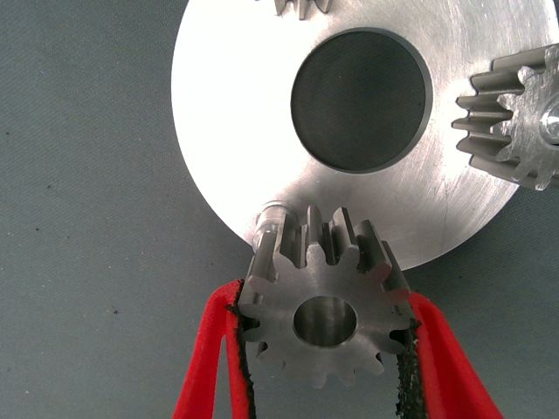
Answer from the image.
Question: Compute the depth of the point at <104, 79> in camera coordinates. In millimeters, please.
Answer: Around 125 mm.

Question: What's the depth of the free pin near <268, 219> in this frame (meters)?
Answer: The depth is 0.123 m.

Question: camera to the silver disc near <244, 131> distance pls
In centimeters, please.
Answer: 12.3 cm or so.

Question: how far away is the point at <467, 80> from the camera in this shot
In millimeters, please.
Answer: The point at <467, 80> sits about 116 mm away.

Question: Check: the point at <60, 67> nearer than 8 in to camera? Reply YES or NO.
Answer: YES

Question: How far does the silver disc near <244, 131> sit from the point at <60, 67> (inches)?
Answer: Somewhere around 2.9 in.

